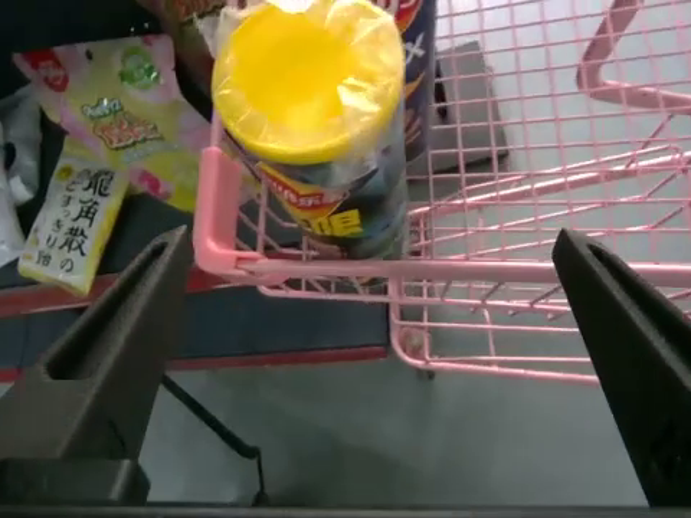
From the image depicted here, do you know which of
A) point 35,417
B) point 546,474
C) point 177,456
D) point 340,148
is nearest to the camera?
point 35,417

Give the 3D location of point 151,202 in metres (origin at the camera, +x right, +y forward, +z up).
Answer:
(-0.232, 0.565, 0.068)

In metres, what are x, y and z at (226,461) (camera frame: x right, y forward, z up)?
(-0.247, 0.983, -0.422)

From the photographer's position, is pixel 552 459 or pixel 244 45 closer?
pixel 244 45

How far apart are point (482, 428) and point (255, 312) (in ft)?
1.55

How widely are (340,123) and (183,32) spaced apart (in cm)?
39.9

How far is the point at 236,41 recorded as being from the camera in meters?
0.17

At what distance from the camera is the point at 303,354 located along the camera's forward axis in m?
0.88

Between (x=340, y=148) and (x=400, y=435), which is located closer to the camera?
(x=340, y=148)

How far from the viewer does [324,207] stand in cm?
20.9

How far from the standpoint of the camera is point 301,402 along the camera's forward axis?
3.176 ft

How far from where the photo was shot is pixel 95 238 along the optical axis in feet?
1.78

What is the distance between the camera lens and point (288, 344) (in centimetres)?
88.3

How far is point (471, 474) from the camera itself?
850mm

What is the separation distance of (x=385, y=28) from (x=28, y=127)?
26.41 inches

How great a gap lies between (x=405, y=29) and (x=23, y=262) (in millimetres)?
547

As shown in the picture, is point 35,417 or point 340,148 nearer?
point 35,417

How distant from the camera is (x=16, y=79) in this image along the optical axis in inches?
25.56

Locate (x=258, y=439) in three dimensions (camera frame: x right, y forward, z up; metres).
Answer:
(-0.180, 0.979, -0.374)

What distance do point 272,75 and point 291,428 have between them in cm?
90.2

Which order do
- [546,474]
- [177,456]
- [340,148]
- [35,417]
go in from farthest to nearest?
[177,456] → [546,474] → [340,148] → [35,417]

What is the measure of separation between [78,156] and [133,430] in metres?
0.61

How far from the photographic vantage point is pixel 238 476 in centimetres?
97.0
